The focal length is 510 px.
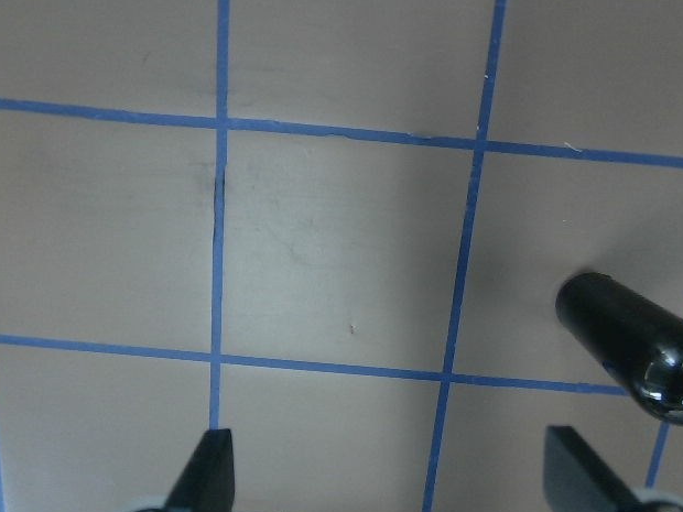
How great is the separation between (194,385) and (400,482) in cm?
24.9

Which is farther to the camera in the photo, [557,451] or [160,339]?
[160,339]

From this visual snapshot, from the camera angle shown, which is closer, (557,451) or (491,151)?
(557,451)

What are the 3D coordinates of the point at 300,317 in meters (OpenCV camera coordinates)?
(-0.042, 0.063, 0.520)

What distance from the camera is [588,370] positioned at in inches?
20.78

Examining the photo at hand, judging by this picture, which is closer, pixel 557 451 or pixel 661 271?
pixel 557 451

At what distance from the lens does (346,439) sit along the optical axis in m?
0.553

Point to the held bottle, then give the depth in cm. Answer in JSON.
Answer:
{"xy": [629, 341], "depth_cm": 37.7}

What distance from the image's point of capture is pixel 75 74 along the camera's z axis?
46.6cm

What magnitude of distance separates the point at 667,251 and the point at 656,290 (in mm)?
40

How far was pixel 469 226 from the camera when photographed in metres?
0.493

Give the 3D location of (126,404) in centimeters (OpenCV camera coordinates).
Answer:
(-23.0, 15.9, 54.8)

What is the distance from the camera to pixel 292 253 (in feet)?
1.652

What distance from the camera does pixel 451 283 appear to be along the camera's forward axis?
0.508 meters

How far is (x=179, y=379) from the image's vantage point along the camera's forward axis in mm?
539

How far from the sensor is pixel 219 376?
53.7cm

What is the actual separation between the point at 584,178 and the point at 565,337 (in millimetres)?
162

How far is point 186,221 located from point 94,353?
0.176 meters
